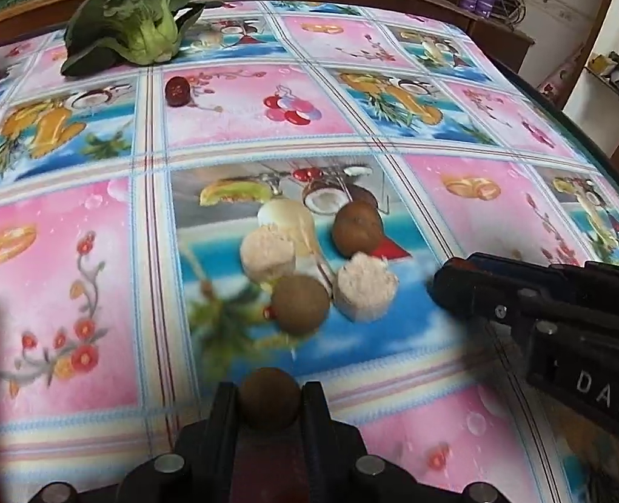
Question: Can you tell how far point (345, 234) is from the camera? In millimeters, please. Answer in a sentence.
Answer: Relative to the camera, point (345, 234) sits at a depth of 161 mm.

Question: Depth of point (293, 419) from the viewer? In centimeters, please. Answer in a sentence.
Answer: Point (293, 419) sits 10.8 cm from the camera.

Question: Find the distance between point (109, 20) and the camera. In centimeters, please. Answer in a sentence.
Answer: Measured from the camera, point (109, 20) is 22.9 cm away.

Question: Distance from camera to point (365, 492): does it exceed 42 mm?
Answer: Yes

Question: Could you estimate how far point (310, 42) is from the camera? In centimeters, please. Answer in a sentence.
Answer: The distance from the camera to point (310, 42) is 37.3 cm.

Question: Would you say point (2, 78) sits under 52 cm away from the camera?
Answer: Yes

